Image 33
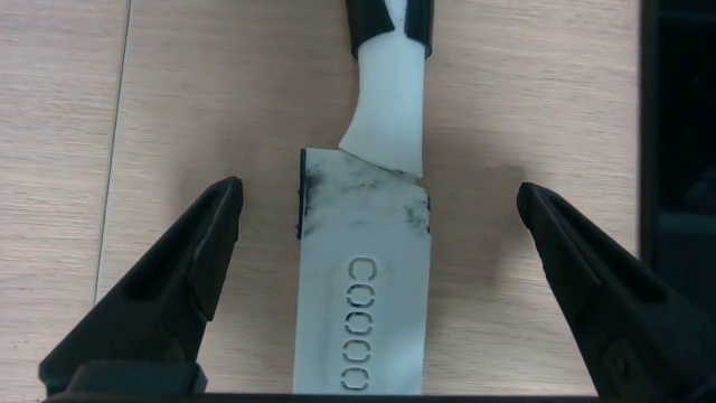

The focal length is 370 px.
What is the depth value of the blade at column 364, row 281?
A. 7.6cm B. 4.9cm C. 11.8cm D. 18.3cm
C
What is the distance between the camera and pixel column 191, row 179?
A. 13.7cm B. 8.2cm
A
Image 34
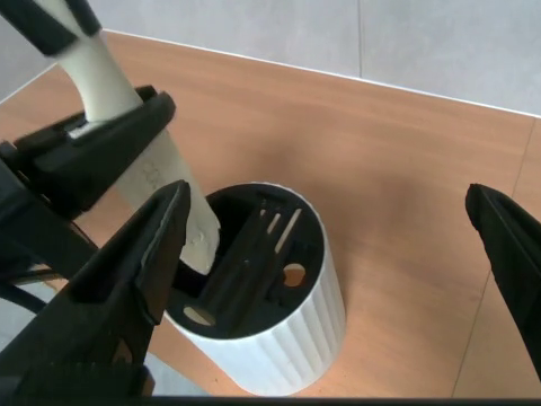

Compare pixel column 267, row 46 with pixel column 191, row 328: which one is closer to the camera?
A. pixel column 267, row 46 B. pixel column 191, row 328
B
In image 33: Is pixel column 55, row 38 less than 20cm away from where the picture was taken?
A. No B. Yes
B
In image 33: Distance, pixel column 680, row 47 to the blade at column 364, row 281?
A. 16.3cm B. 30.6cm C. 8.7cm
A
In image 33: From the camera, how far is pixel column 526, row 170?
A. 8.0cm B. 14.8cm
B
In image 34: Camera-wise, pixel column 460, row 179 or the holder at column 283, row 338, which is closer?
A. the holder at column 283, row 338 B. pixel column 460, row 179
A
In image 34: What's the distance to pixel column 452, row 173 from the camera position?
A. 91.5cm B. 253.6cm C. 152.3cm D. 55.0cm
D
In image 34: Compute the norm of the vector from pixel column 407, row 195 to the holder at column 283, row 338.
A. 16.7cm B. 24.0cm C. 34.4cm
C
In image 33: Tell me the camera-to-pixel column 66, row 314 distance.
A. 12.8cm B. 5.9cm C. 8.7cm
A
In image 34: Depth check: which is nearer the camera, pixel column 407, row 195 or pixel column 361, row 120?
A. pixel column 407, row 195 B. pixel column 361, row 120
A
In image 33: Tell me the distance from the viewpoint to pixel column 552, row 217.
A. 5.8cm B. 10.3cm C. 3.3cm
B
